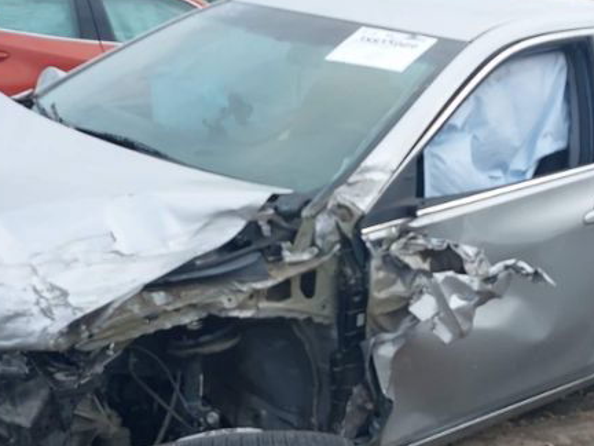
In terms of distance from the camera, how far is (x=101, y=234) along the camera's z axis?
11.3 feet

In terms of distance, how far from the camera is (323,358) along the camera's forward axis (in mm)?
3691

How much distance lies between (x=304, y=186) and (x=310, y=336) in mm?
505

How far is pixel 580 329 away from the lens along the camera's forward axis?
4554 mm

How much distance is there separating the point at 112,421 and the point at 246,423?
480 mm

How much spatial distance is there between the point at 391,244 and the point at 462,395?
0.72 metres

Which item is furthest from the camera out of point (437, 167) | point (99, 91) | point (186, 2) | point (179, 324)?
point (186, 2)

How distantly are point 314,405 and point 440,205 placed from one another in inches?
30.8

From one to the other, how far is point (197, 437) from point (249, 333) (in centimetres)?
37

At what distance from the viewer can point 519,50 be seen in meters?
4.46

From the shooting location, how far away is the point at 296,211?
370cm

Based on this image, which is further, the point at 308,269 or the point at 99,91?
the point at 99,91

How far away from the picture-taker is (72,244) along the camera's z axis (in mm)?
3401

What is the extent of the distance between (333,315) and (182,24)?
6.84 feet

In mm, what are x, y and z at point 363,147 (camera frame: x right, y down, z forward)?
(215, -240, 3937)

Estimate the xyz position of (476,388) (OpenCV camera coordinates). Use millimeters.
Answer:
(623, 576, 4206)

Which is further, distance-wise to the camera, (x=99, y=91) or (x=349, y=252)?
(x=99, y=91)

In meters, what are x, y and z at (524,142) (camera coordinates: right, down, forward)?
(0.83, -0.29, 4.44)

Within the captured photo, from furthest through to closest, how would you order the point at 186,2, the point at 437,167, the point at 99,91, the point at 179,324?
the point at 186,2 → the point at 99,91 → the point at 437,167 → the point at 179,324

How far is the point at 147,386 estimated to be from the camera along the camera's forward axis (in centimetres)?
367

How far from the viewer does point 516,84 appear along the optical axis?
4463mm

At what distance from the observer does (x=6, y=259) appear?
131 inches

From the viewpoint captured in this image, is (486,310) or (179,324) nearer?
(179,324)
